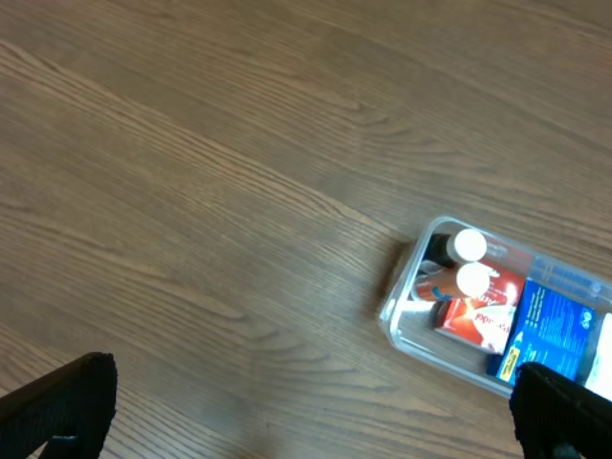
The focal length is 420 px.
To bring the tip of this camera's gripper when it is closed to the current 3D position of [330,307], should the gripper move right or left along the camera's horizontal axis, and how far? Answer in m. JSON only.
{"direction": "right", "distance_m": 0.027}

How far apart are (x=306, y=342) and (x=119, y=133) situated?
0.32 m

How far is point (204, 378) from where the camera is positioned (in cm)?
44.3

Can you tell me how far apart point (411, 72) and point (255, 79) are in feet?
0.64

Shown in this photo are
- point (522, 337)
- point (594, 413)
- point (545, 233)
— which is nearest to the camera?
point (594, 413)

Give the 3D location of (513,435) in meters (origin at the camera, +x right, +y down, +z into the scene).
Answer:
(0.228, 0.227, 0.447)

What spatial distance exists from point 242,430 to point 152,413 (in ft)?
0.32

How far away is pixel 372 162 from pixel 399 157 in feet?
0.11

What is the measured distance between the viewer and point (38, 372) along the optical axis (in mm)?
436

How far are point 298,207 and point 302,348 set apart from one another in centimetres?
15.8

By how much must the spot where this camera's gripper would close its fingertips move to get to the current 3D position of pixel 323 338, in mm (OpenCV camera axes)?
(18, 86, 360)

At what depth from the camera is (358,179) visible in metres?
0.49

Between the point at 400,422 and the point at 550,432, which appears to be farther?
the point at 400,422

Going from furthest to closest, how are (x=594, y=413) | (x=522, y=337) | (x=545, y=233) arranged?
(x=545, y=233) > (x=522, y=337) > (x=594, y=413)

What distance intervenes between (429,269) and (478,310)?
7.1 centimetres

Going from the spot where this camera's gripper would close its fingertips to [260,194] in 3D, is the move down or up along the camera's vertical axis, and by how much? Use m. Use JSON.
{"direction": "up", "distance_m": 0.074}

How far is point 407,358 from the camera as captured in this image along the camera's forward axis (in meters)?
0.46

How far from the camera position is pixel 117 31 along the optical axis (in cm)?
50.7

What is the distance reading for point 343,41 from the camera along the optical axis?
1.701 feet

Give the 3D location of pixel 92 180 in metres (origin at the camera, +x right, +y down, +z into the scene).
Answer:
(-0.243, -0.056, 0.474)

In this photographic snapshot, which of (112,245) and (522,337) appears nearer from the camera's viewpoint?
(522,337)

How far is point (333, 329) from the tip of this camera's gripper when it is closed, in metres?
0.37

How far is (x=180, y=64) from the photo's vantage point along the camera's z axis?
50.3 centimetres

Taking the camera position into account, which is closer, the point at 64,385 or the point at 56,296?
the point at 64,385

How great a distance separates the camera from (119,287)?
0.46m

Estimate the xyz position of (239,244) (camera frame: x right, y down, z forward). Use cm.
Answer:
(-7.5, 1.7, 46.9)

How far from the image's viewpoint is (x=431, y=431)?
1.456 ft
